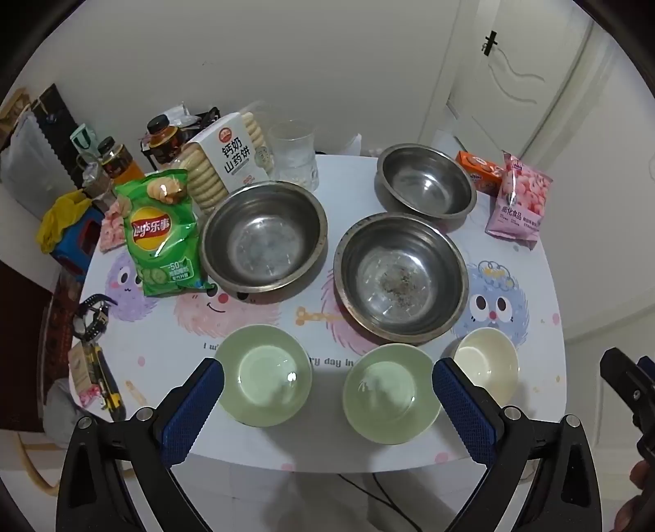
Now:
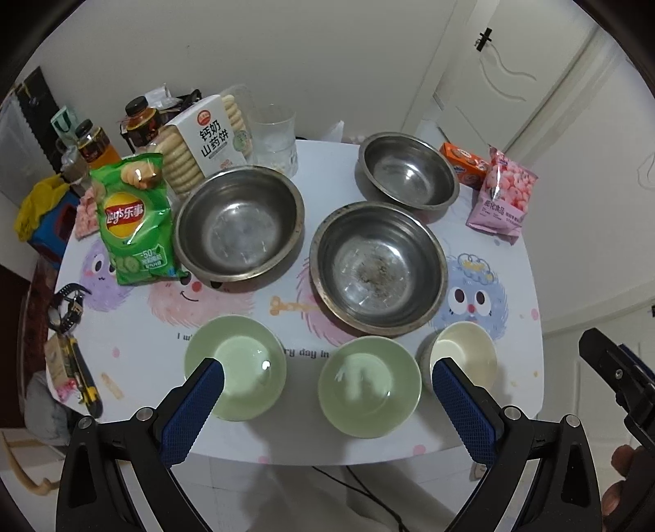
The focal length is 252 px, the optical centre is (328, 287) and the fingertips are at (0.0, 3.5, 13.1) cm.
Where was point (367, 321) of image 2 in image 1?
[391, 330]
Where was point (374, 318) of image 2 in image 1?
[398, 327]
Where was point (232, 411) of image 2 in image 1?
[257, 419]
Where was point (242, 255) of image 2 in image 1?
[267, 267]
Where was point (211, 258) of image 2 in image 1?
[237, 271]
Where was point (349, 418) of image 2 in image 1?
[374, 425]
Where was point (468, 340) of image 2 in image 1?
[490, 346]
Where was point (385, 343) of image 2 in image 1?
[408, 350]
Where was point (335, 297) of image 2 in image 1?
[360, 307]
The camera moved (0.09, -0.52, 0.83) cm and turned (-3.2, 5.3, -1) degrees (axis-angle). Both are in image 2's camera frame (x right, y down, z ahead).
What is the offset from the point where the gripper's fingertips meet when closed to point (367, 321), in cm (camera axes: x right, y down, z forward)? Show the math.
In image 1: (391, 330)
Lens distortion: small
Without the rotation = (391, 330) rotated by (3.2, -5.3, 1) degrees = (366, 316)
Shift in y = 316 - 321 = -5 px, too small to triangulate
Depth by eye ≈ 30.3 cm
Right of the camera = (x - centre x) × depth / focal length = (367 - 328) × 30.3 / 252 = 4.7 cm
Down from the camera = (y - centre y) × depth / focal length = (321 - 287) × 30.3 / 252 = 4.1 cm
Offset = (right, down, depth) - fingertips = (4.7, 4.1, 30.3) - (0.0, 3.5, 13.1) = (4.7, 0.6, 17.2) cm
Between the fingers? no
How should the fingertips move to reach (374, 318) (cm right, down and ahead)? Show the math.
In image 1: (398, 327)
Lens distortion: small
Without the rotation = (398, 327) rotated by (3.2, -5.3, 1) degrees = (372, 313)
Shift in y = 313 - 318 = -5 px, too small to triangulate
Depth by eye ≈ 32.3 cm
Right of the camera ≈ 6.0 cm
Down from the camera ≈ 4.1 cm
Offset = (right, down, depth) - fingertips = (6.0, 4.1, 32.3) - (0.0, 3.5, 13.1) = (6.0, 0.6, 19.2) cm
Between the fingers? no
